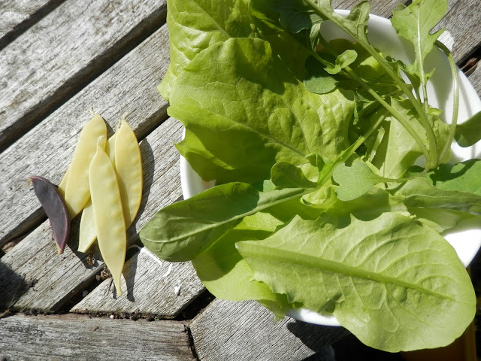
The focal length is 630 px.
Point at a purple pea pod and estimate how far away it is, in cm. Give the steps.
Pixel: (53, 210)
Opposite edges: (40, 177), (62, 253)
Span in pixels = sqrt((62 - 40)^2 + (253 - 177)^2) = 79 px
True span: about 4.2 cm
Depth = focal length * true span / span in pixels = 630 * 4.2 / 79 = 33.5 cm
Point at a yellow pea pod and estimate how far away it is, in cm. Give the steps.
Pixel: (108, 214)
Opposite edges: (101, 141), (119, 295)
Span in pixels = sqrt((119 - 101)^2 + (295 - 141)^2) = 155 px
True span: about 8.4 cm
Depth = focal length * true span / span in pixels = 630 * 8.4 / 155 = 34.1 cm
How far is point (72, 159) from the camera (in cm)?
34.4
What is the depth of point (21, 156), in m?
0.345
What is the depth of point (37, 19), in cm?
34.4
